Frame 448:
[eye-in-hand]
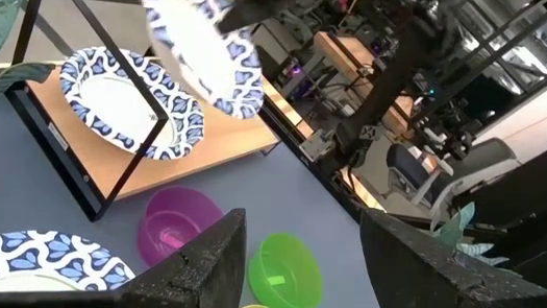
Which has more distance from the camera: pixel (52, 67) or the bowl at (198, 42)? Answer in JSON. {"answer": "bowl at (198, 42)"}
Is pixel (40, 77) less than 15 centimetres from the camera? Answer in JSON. {"answer": false}
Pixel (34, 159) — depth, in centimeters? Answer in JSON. {"answer_cm": 38.5}
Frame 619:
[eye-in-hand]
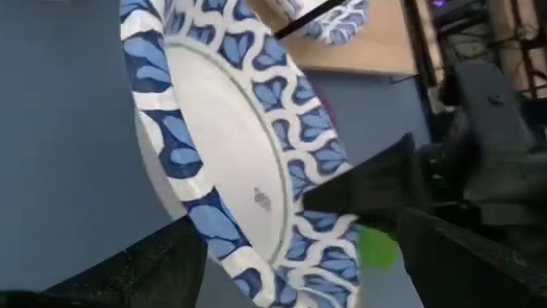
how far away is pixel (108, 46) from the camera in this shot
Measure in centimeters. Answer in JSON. {"answer_cm": 27.0}
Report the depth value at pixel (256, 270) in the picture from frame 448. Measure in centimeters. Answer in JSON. {"answer_cm": 46.0}
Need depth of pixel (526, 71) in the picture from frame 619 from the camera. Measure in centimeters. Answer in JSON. {"answer_cm": 170.6}
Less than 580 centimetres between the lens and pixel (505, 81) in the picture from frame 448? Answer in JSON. {"answer": true}
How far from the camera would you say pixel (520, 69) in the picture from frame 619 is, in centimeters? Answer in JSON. {"answer_cm": 170.5}
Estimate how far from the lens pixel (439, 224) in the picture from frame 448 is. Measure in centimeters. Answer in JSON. {"answer_cm": 66.1}
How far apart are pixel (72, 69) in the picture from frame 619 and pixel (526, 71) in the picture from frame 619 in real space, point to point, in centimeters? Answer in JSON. {"answer_cm": 207.3}
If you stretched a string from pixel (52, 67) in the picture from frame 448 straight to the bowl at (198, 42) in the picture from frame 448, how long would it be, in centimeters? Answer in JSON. {"answer_cm": 24.7}
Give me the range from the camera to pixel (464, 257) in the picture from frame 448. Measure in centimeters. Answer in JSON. {"answer_cm": 7.1}
